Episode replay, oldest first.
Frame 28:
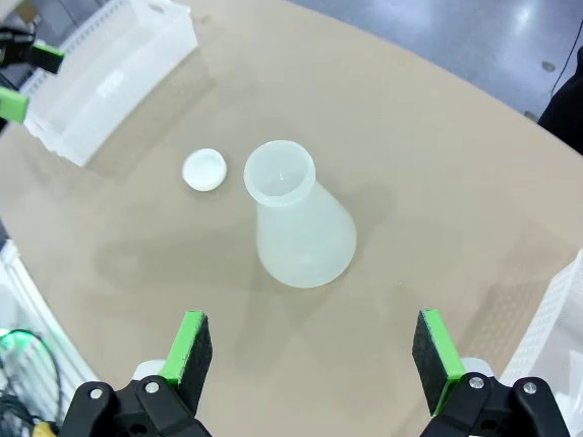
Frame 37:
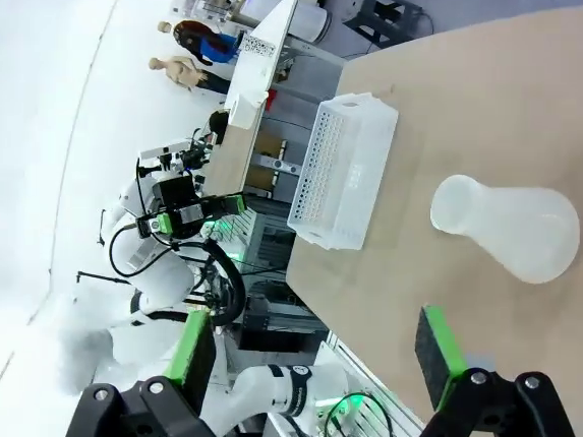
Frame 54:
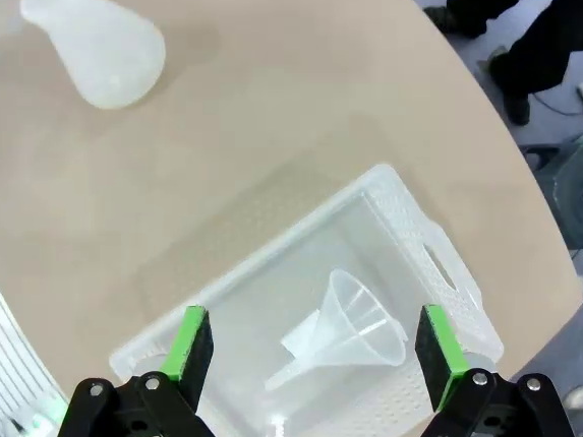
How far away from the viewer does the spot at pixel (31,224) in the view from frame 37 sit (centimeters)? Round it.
approximately 342 cm
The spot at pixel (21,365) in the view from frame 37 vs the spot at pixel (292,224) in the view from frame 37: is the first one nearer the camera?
no
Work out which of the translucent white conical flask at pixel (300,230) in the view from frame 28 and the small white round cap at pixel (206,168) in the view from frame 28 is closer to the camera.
the translucent white conical flask
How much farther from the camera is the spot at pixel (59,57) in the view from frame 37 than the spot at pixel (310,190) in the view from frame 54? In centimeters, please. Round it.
282 cm
